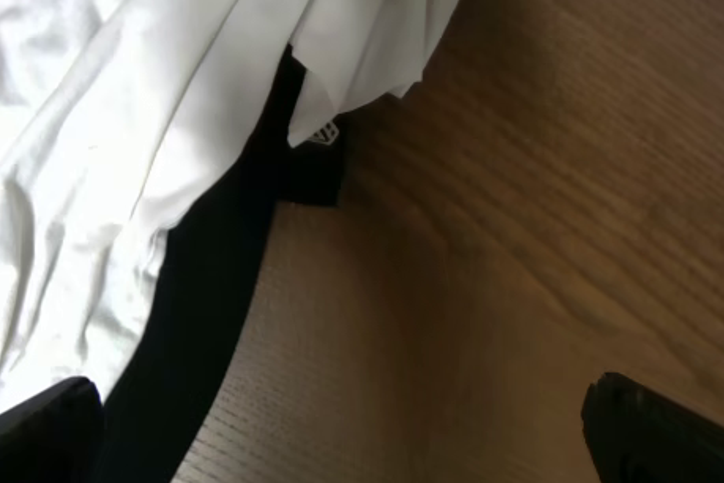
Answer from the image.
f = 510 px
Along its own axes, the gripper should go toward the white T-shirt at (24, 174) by 12.5cm left and 0.2cm up.
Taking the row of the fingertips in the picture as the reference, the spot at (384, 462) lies below it.
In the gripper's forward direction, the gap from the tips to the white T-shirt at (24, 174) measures 11.5cm.
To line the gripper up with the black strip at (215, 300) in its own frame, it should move 5.9cm left and 6.3cm down.
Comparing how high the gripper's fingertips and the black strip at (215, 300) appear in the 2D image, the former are lower.
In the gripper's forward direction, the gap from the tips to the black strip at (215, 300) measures 12.4cm.
